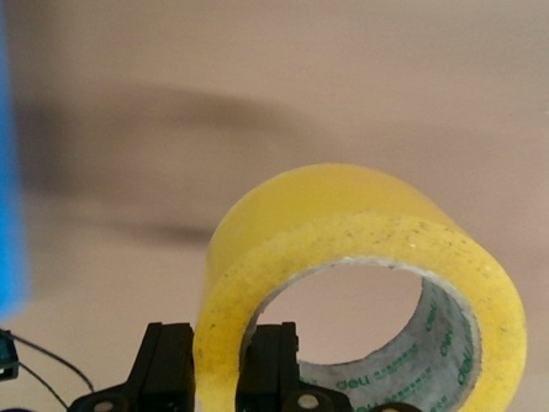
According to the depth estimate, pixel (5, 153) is 10.8 in from the camera.
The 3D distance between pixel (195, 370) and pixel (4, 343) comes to 8.8 in.
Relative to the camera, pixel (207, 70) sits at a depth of 10.4 in.
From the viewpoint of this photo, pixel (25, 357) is 14.6 in away.
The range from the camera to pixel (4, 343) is 11.7 in.
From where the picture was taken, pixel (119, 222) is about 12.3 in away.
